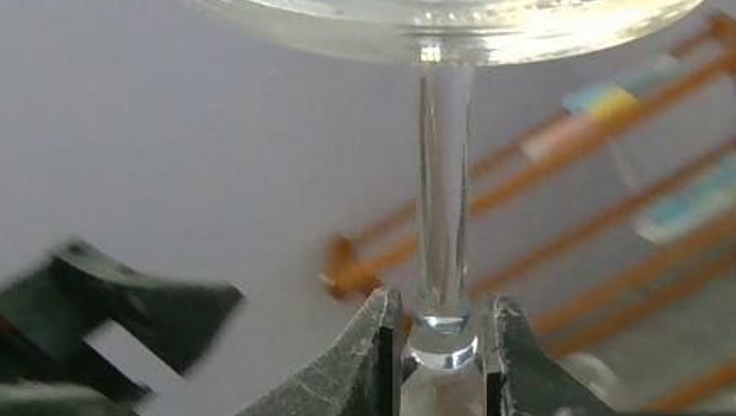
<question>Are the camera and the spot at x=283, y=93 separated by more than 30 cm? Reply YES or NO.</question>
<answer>YES</answer>
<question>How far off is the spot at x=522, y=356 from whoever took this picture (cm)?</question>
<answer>10.7</answer>
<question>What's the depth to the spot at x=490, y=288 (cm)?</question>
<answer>86.6</answer>
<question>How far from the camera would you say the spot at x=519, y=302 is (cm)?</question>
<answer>81.5</answer>
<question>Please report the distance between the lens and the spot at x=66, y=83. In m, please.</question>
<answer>0.754</answer>
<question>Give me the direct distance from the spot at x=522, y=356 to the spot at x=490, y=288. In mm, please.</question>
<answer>773</answer>
